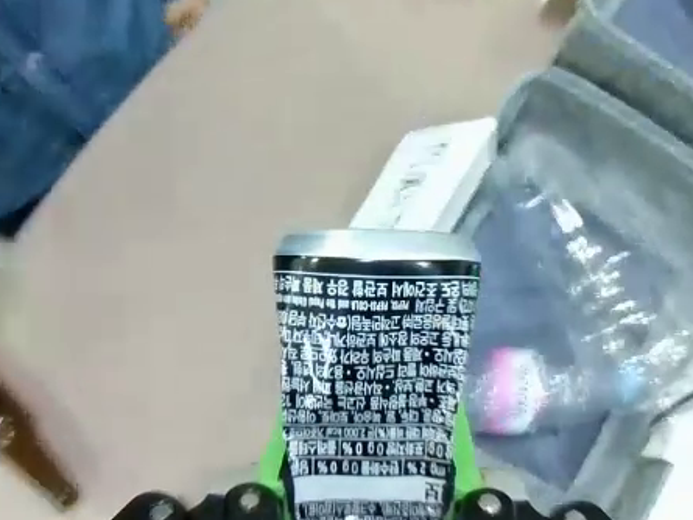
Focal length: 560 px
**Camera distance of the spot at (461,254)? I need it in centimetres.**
11.3 centimetres.

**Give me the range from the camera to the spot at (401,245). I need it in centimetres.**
11.7 centimetres.

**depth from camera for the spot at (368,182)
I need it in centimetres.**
47.2 centimetres.

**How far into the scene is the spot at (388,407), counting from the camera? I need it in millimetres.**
117 millimetres.

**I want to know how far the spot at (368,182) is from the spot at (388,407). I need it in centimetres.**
36.8 centimetres.

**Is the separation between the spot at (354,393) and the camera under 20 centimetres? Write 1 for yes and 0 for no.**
1

